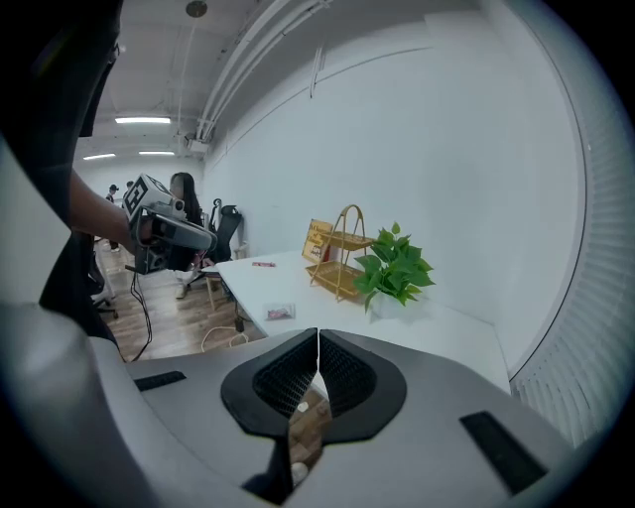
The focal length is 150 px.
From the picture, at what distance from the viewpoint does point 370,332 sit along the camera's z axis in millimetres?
389

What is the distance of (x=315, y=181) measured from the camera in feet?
3.190

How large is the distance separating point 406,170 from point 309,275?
67.8cm

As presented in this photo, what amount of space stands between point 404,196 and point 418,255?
1.057 feet

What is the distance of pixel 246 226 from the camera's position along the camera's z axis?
185.8cm

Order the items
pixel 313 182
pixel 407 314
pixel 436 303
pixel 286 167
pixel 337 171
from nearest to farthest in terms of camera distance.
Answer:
1. pixel 407 314
2. pixel 436 303
3. pixel 337 171
4. pixel 313 182
5. pixel 286 167

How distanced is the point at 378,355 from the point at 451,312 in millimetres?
697

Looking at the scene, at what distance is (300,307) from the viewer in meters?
0.474

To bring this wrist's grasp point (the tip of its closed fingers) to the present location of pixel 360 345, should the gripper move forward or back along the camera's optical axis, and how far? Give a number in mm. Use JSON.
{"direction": "back", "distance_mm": 27}

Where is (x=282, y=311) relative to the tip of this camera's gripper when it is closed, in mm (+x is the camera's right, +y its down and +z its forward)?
(-103, 118, 330)

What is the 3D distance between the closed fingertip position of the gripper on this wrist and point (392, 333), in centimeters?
40.0

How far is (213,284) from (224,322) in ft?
2.439

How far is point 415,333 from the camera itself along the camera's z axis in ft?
1.252

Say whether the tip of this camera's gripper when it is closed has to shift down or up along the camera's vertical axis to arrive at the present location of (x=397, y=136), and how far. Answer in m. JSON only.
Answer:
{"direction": "up", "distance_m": 0.633}

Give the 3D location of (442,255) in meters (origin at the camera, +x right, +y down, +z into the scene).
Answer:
(0.526, 0.000, 0.528)

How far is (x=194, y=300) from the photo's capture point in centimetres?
139.7

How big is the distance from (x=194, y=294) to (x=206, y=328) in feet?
2.220

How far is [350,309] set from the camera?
1.609ft

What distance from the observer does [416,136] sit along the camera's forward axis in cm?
50.4

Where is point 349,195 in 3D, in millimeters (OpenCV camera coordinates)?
(181, -340, 811)

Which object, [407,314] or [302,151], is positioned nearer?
[407,314]

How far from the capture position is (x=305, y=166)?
3.348ft

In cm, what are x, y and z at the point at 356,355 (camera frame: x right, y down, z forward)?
(2.1, 5.4, 7.0)

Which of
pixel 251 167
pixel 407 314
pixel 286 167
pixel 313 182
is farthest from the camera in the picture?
pixel 251 167

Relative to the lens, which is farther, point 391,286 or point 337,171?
point 337,171

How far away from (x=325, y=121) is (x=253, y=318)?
1213 mm
